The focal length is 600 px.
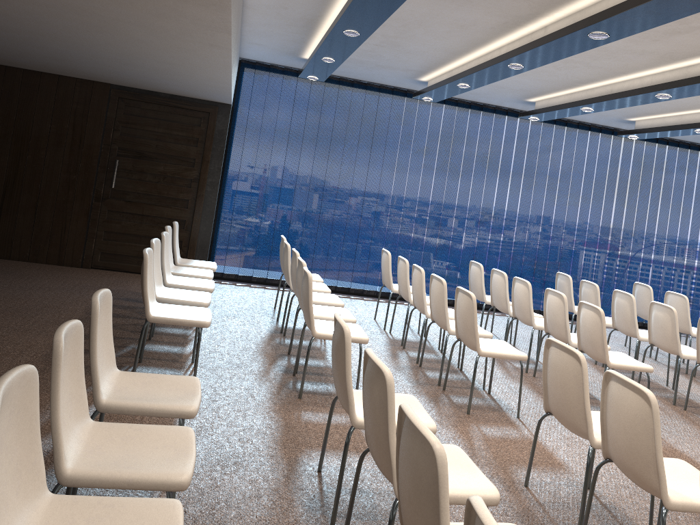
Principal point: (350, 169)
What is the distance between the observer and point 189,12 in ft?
12.0

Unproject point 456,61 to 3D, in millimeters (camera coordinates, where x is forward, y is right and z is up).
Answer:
(6761, 1207, 1228)

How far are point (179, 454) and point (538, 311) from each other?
317 inches

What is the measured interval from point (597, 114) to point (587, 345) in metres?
4.60

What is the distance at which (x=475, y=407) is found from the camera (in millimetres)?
4702

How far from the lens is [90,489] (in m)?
2.75

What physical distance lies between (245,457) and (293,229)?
5.39 m

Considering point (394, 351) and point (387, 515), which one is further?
point (394, 351)

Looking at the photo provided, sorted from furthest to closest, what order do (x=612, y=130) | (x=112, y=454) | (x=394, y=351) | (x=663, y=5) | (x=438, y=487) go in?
(x=612, y=130) > (x=394, y=351) > (x=663, y=5) > (x=112, y=454) > (x=438, y=487)

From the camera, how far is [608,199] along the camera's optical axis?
9.61m

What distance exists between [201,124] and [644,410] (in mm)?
6734

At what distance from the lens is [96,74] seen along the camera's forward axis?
7.25 m

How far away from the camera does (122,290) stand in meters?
6.90

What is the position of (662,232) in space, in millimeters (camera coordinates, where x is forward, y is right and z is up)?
(9807, 5119, -1017)

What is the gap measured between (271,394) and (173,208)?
4.35 metres

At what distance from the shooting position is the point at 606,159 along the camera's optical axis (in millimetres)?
9618

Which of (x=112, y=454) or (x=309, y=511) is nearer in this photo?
(x=112, y=454)

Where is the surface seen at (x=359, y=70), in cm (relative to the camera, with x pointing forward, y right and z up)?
(808, 12, 135)

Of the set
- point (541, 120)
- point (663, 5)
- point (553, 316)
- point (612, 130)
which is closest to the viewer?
point (663, 5)

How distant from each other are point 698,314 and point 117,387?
395 inches

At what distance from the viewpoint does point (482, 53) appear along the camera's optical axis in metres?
6.27

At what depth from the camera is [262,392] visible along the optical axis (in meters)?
4.33
